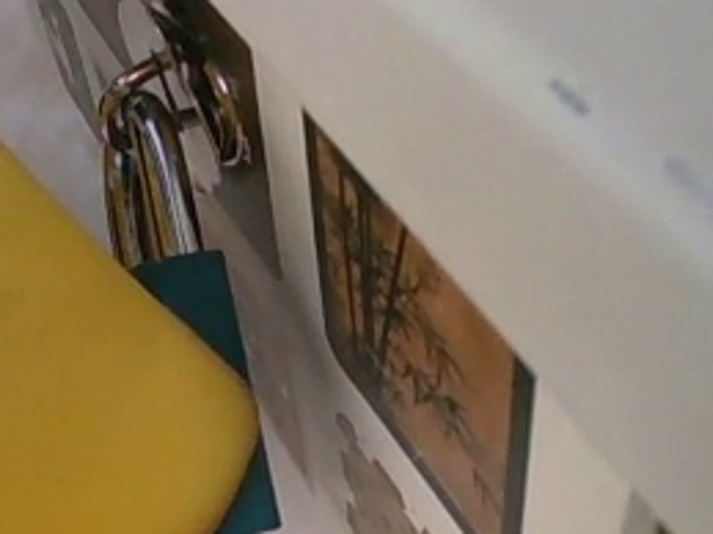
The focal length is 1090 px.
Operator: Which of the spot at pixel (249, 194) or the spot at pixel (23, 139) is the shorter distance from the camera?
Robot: The spot at pixel (249, 194).
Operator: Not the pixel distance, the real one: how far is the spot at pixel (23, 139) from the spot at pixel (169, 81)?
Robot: 17.6 cm.
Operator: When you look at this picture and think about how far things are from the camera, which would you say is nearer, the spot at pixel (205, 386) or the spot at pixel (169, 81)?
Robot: The spot at pixel (205, 386).
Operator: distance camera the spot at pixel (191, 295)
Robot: 9.8 cm.
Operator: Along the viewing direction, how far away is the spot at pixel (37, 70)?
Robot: 28.5 cm.
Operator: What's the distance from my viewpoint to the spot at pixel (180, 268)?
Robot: 9.9 cm.
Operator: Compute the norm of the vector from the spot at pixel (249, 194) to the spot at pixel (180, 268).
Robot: 1.3 cm.
